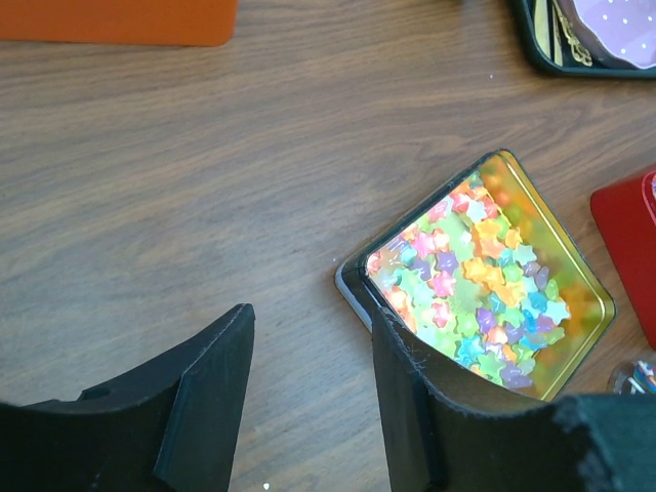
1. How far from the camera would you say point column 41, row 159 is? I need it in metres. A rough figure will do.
around 0.25 metres
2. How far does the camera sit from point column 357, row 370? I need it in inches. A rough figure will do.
around 12 inches
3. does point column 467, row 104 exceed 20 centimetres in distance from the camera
yes
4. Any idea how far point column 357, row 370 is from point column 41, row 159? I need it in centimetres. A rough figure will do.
around 26 centimetres
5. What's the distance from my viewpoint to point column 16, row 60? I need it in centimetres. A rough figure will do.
around 26 centimetres
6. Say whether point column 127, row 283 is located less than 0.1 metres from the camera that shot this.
no
